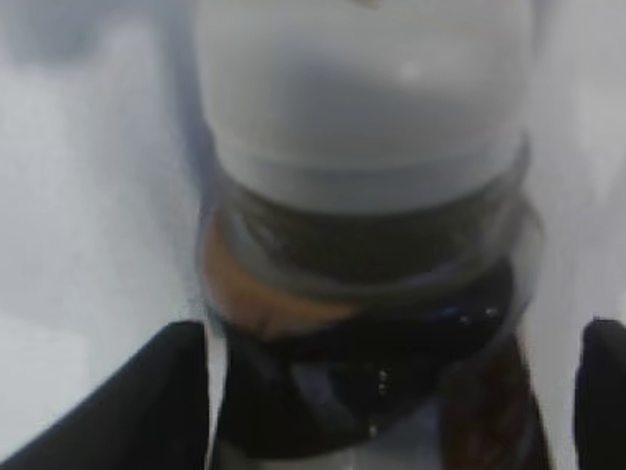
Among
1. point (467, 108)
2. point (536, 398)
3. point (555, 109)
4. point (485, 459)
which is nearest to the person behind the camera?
point (467, 108)

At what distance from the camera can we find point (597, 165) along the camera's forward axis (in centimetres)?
11.8

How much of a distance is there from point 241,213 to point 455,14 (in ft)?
0.095

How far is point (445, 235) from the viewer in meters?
0.076

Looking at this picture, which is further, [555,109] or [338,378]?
[555,109]

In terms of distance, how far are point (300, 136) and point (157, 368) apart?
0.145ft

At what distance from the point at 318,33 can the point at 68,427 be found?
0.051 meters

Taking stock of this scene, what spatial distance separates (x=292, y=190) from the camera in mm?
76

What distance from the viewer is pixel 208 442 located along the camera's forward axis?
0.392 ft

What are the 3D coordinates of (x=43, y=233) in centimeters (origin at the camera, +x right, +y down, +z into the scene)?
(-3.9, 0.0, 12.2)

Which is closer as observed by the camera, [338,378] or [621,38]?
[338,378]

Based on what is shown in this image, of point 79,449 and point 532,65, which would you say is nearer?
point 79,449

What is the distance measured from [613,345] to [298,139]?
59 millimetres

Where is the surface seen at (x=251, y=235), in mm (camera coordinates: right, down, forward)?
(-6, 0, 82)

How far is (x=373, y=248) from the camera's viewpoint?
7.6 centimetres

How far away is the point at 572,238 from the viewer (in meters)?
0.127

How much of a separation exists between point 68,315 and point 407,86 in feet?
0.268

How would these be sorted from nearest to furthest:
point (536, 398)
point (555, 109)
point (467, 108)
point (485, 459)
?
point (467, 108) → point (485, 459) → point (555, 109) → point (536, 398)

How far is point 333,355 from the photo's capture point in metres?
0.081

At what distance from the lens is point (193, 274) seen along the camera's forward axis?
128 mm

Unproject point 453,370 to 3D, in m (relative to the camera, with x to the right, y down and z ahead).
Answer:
(0.014, 0.014, 0.082)

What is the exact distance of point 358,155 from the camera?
7.2 cm

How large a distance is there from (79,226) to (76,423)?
0.037 meters
